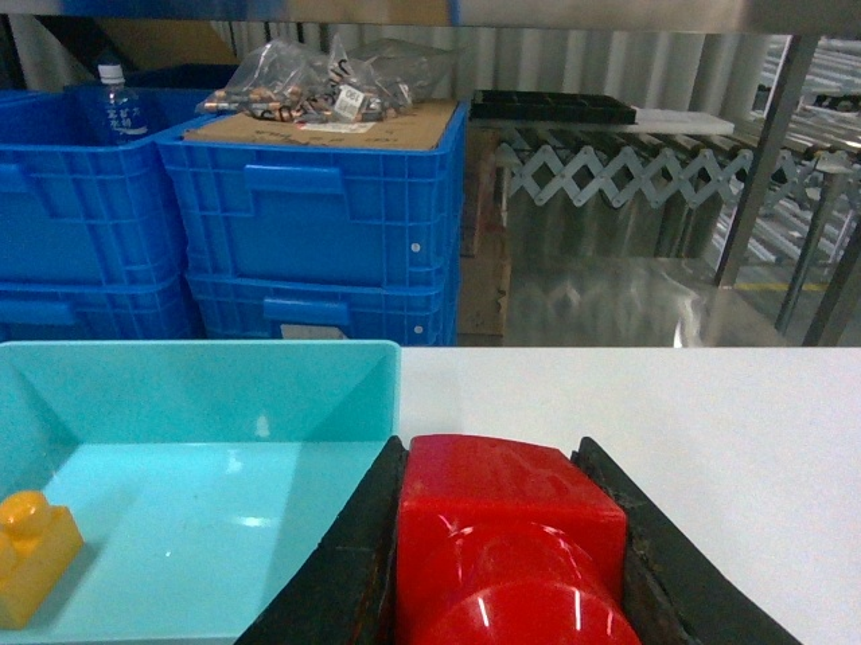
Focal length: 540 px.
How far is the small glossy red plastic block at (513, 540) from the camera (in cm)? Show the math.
Real span ≈ 3.1 cm
Endpoints: (398, 540), (624, 540)
Apparent span = 624 - 398 = 226 px
Distance = focal length * real span / apparent span = 540 * 3.1 / 226 = 7.4 cm
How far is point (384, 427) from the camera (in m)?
0.458
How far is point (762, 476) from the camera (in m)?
0.466
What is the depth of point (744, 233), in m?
1.315
